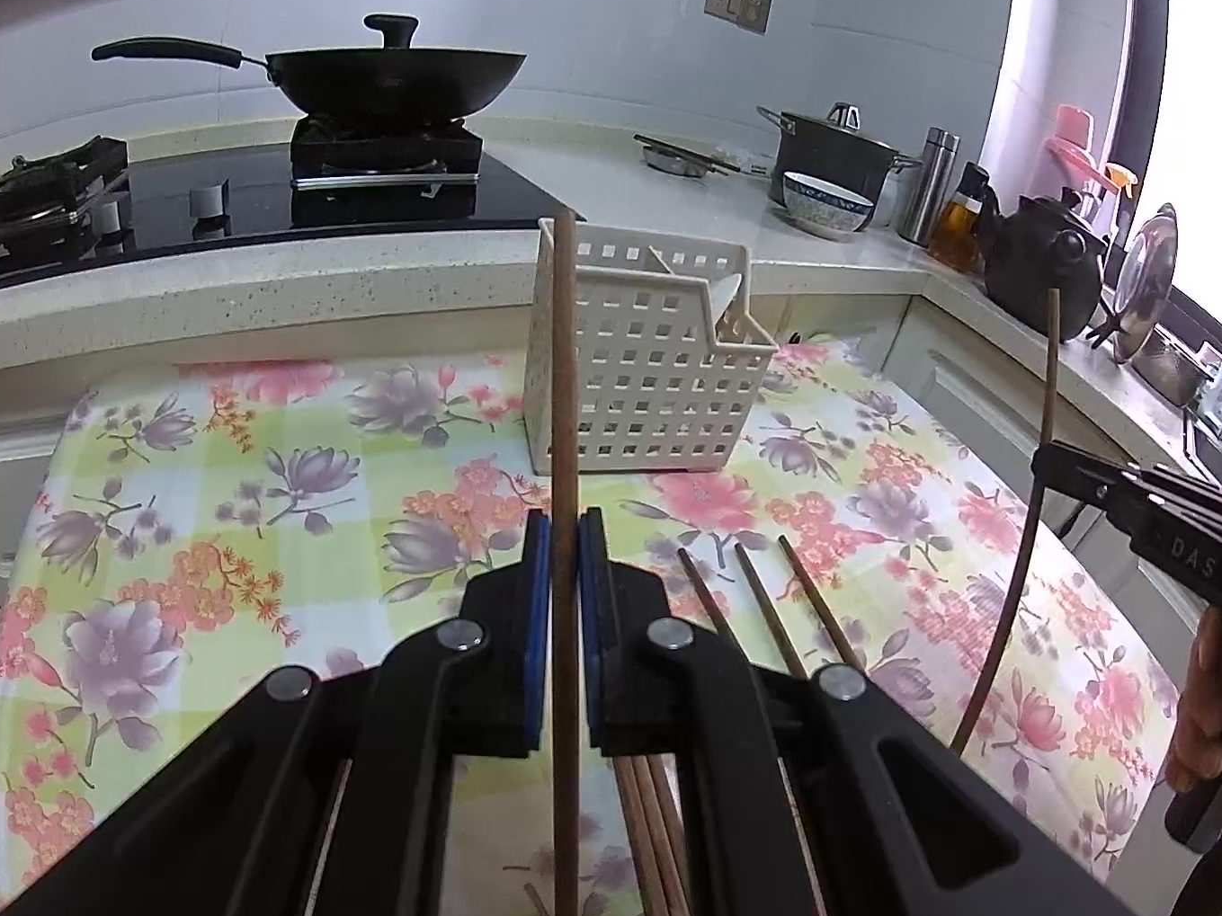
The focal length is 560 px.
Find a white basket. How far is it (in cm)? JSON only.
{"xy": [664, 386], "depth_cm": 33.4}
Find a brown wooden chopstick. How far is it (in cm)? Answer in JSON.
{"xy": [815, 596], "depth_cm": 29.9}
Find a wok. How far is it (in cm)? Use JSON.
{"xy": [395, 85], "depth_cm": 46.7}
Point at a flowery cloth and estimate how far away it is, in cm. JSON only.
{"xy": [225, 523], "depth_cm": 28.0}
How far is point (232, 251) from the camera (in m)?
0.37
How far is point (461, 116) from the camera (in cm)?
57.4
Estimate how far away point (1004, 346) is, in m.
0.59
